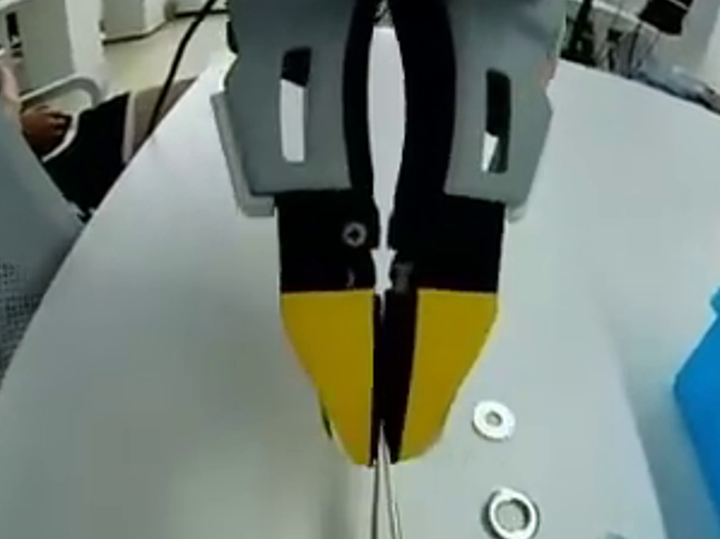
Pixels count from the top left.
> From the camera, how far is the surface at (352, 147)? (Unit: millimetres)
111
> Taking depth into account, what's the distance between the surface at (198, 369) and the surface at (716, 359)? (Unit: millimetres)
204
> Between the surface at (138, 258) and the surface at (449, 436), what's closest to the camera?
surface at (449, 436)
> Which would the camera see as farther away: the surface at (198, 369) or the surface at (629, 249)?
surface at (629, 249)
> Distance of the surface at (694, 470) from the lens? (Unit: millimetres)
161
> Guess how far the surface at (716, 359) is from the lens. (Unit: millimetres)
166
> how far apart the surface at (629, 249) and the surface at (694, 470)
(Unit: millimetres)
151
> In three-dimensional space, how far apart are the surface at (449, 436) and the surface at (138, 258)? (Unit: millimetres)
167
